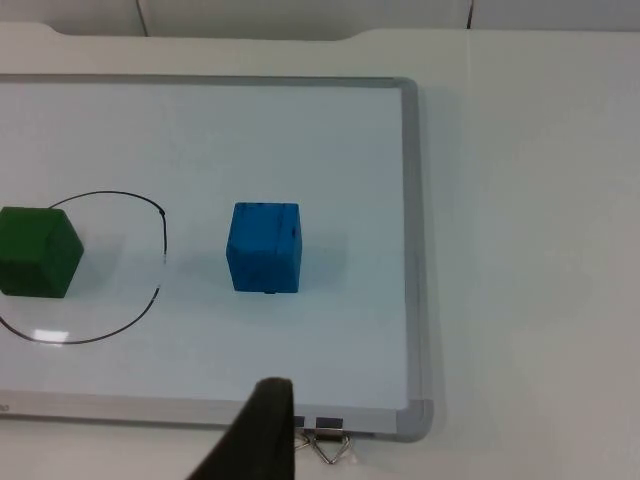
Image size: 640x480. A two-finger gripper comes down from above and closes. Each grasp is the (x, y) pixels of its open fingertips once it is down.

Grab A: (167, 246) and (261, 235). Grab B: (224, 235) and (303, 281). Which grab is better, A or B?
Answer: B

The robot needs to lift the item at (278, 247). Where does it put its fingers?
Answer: [[221, 251], [313, 253]]

